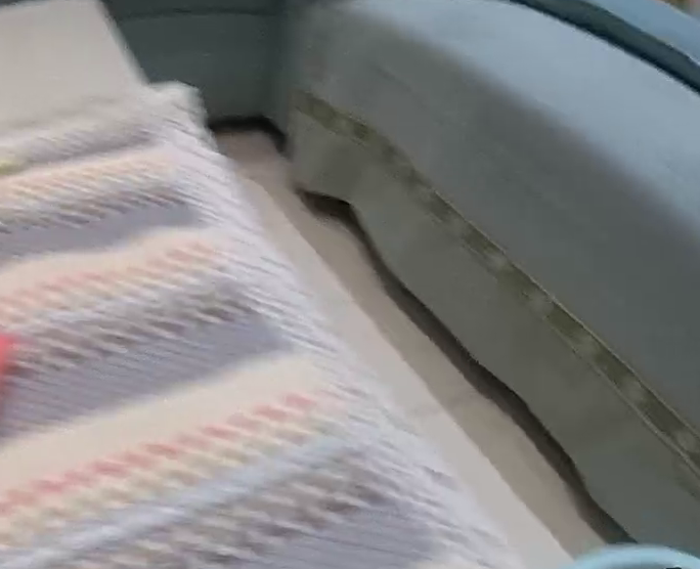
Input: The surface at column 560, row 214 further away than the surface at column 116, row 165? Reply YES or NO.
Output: YES
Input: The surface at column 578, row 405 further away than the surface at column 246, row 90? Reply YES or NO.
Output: NO
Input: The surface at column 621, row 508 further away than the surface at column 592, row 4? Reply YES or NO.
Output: NO
